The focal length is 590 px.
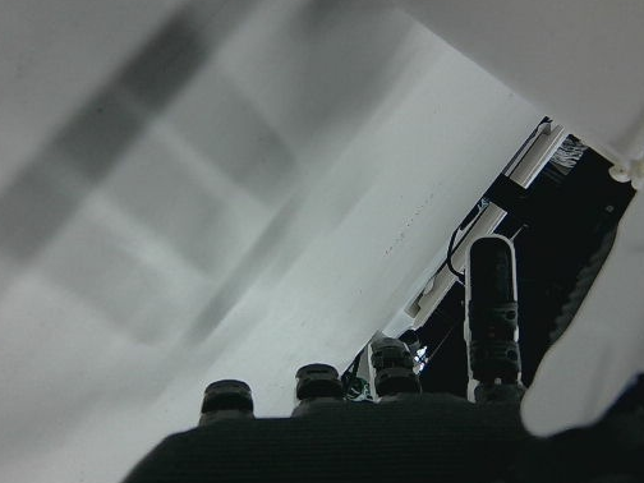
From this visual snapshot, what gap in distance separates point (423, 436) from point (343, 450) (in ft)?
0.040

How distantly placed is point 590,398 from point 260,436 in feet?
0.159

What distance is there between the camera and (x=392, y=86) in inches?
9.49

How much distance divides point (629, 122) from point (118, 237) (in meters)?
0.140

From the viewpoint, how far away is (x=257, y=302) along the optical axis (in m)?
0.279

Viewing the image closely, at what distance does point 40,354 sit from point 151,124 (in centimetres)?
7.8

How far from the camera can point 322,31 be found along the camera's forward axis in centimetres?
18.2

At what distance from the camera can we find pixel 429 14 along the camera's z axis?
0.179 m

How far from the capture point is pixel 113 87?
139 mm

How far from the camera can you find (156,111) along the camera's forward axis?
0.152m

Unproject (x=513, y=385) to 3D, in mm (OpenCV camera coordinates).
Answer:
(63, 47, 194)

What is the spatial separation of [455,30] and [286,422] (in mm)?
130

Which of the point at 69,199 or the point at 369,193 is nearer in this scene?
the point at 69,199

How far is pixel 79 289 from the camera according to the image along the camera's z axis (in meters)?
0.174

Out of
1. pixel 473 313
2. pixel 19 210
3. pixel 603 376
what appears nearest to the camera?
pixel 603 376

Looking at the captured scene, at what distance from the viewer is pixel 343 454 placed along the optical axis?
8.7 centimetres

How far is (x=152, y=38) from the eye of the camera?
5.41 inches

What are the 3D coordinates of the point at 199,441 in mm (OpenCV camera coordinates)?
(-18, 30, 92)

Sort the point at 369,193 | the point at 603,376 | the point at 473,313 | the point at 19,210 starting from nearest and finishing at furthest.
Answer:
the point at 603,376, the point at 19,210, the point at 473,313, the point at 369,193

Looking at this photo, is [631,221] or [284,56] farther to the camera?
[284,56]

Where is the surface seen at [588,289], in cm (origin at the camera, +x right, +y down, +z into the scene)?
(4.1, 0.7, 9.0)

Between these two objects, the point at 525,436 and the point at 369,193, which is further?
the point at 369,193
